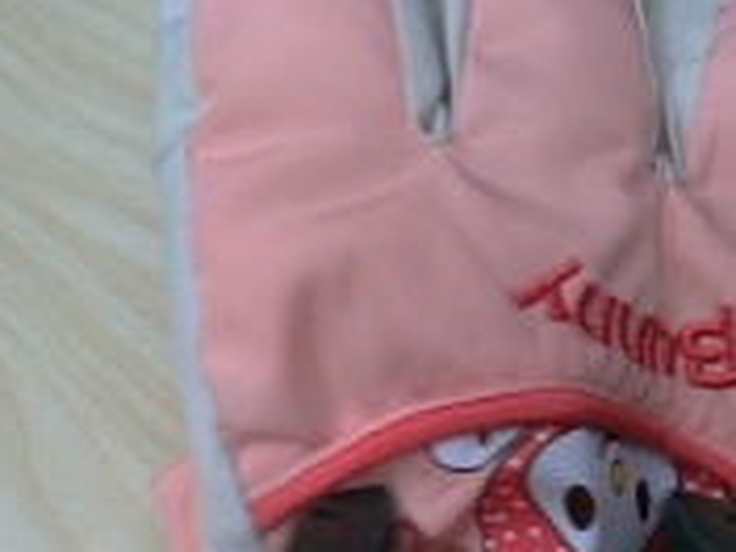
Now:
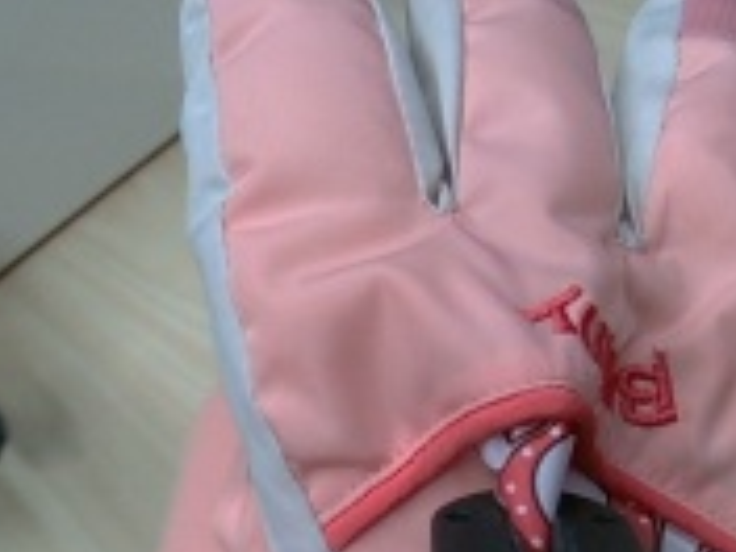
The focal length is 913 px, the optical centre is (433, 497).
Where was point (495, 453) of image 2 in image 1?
moved
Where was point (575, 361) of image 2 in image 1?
moved
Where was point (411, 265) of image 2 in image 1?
moved
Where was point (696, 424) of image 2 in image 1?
moved
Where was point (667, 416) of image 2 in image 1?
moved
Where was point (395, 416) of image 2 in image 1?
moved
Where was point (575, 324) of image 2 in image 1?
moved
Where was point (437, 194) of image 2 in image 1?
moved
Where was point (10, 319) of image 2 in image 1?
out of view
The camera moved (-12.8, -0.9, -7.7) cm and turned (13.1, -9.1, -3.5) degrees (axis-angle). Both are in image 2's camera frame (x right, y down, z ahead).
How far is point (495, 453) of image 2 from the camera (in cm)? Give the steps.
Same point in image 1: it moved, so can't triangulate
Depth by eye ≈ 10.0 cm
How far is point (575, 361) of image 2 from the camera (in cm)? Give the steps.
Same point in image 1: it moved, so can't triangulate
Depth by eye ≈ 9.8 cm
